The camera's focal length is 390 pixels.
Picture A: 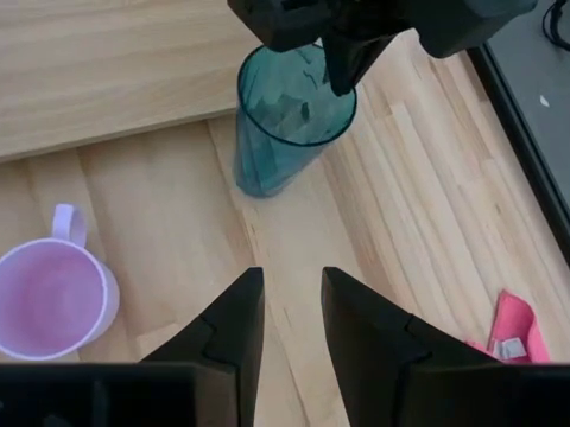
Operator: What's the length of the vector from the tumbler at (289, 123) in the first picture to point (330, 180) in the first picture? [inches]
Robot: 4.8
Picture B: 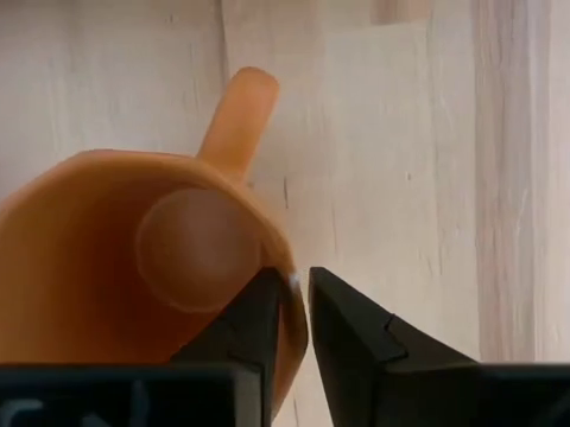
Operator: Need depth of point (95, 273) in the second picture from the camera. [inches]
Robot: 5.5
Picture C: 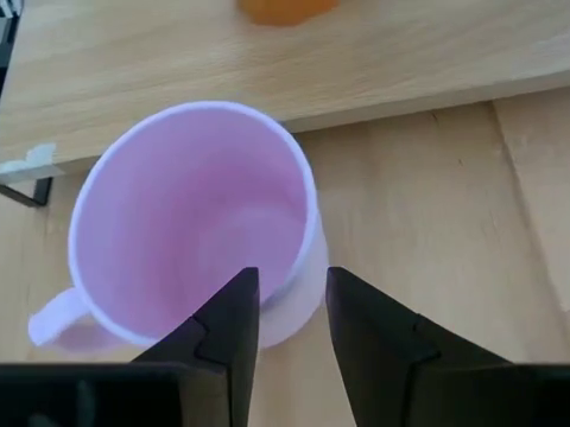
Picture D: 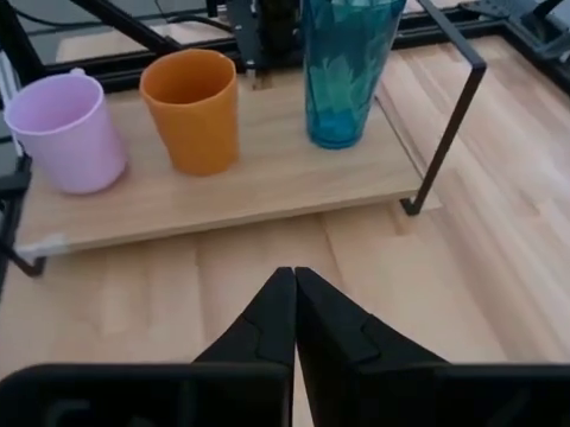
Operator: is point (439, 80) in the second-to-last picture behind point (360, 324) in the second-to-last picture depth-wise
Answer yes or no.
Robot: yes
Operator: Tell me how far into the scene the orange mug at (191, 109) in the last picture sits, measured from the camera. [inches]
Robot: 12.8
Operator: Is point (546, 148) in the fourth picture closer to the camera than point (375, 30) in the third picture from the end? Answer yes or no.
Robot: no
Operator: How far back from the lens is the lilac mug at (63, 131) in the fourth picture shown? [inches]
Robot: 12.4
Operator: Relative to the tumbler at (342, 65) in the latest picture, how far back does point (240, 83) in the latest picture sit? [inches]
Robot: 9.2
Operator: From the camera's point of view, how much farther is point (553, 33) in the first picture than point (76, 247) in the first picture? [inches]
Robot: 67.4
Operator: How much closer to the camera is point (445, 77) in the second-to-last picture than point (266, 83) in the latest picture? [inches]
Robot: 15.4
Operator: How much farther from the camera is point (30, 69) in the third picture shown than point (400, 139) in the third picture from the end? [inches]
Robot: 1.8
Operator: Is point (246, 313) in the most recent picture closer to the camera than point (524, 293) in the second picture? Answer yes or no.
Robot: yes
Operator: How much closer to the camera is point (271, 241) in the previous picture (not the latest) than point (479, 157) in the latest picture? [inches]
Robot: 11.2
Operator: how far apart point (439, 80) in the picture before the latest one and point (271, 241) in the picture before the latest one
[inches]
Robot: 4.3
